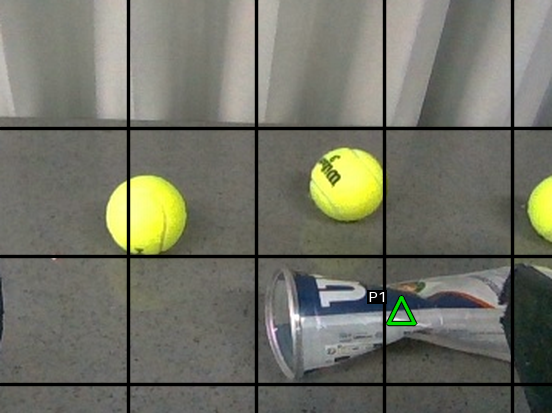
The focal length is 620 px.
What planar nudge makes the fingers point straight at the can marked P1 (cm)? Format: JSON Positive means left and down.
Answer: {"left_cm": -12.1, "down_cm": 20.1}
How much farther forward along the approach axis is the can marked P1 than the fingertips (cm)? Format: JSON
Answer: {"estimate_cm": 20.5}
